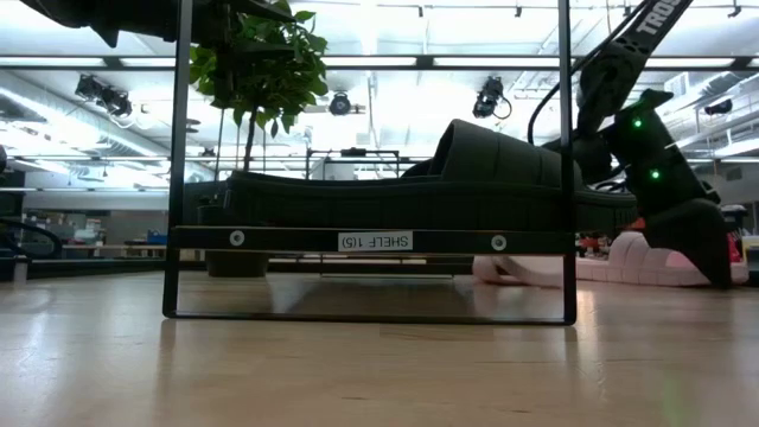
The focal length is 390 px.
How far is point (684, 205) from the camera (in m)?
0.374
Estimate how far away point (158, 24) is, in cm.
43.7
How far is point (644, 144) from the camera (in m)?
0.419
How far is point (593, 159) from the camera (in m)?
0.435
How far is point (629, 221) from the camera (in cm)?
44.4
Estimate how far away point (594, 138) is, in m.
0.446
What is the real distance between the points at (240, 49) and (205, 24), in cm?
4.8
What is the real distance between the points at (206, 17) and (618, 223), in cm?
51.7
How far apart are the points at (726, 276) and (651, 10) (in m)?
0.301
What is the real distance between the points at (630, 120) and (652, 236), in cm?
13.4
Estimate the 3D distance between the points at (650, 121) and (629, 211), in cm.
10.0
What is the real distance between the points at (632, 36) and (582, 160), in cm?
15.5
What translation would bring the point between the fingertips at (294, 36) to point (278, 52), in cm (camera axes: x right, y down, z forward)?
-2.1, 2.1, 0.0
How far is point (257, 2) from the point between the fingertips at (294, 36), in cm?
5.6
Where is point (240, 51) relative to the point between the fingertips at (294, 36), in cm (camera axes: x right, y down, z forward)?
-6.5, 2.3, -0.9
